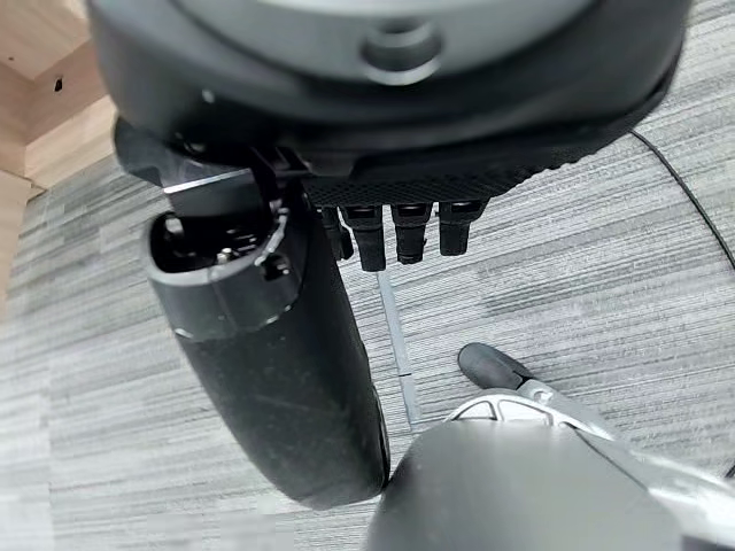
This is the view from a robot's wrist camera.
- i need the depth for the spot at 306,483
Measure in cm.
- 8.7 cm.
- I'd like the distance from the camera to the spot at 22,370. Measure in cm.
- 105.3 cm.
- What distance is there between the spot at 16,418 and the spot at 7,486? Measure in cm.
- 20.6 cm.
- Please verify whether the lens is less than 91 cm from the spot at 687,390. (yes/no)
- Yes.
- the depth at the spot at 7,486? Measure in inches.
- 40.2 in.
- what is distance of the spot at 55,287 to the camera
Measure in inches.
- 40.9 in.
